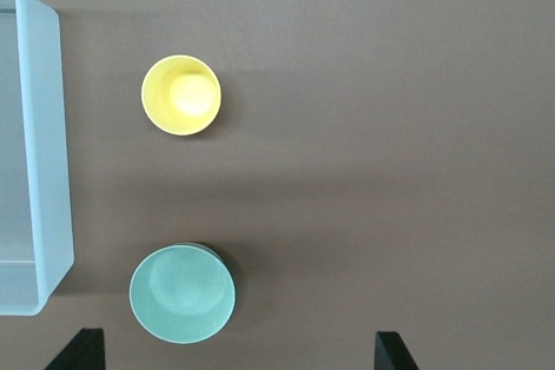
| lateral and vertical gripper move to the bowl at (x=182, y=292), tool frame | Left: 10.2 cm, down: 13.2 cm. |
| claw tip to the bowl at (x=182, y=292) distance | 43.0 cm. |
